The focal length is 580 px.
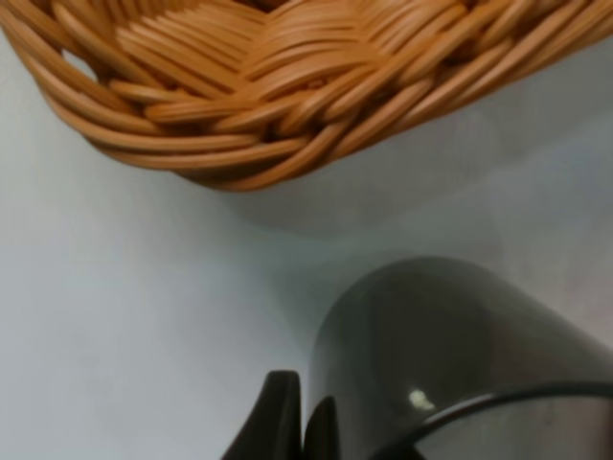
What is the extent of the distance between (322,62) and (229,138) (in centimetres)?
2.3

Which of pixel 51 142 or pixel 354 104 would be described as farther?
pixel 51 142

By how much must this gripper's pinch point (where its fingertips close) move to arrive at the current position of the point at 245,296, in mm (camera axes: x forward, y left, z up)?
(44, 21, 13)

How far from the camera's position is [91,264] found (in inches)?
6.32

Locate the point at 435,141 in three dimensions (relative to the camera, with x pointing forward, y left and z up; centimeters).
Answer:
(15.9, -3.6, 2.5)

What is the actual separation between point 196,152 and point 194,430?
101mm

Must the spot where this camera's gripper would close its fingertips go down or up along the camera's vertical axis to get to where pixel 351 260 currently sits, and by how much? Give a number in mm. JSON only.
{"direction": "up", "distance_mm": 23}

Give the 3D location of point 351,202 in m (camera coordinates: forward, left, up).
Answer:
(0.161, -0.013, 0.009)

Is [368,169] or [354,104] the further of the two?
[368,169]

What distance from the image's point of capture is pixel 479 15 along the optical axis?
98 millimetres

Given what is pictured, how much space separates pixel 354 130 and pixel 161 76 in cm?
3.5

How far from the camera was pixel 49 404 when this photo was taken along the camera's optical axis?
0.544 feet

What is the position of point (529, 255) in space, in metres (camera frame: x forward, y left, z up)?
(0.165, -0.064, -0.006)

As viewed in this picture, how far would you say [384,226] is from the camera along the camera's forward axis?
0.162 m

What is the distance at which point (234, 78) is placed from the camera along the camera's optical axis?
0.366 feet

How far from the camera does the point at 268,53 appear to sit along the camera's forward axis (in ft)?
0.378

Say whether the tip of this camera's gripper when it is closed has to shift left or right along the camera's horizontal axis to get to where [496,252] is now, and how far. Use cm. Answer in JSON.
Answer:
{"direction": "right", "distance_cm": 5.0}

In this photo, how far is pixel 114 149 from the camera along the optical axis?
3.84 inches

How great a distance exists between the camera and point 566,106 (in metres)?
0.160

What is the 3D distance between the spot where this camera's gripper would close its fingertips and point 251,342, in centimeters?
5.0

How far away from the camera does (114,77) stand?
0.098 metres

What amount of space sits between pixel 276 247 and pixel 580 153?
0.089 metres

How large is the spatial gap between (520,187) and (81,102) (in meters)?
0.118

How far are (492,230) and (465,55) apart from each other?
0.242ft

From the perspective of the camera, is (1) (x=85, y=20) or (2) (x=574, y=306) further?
(2) (x=574, y=306)
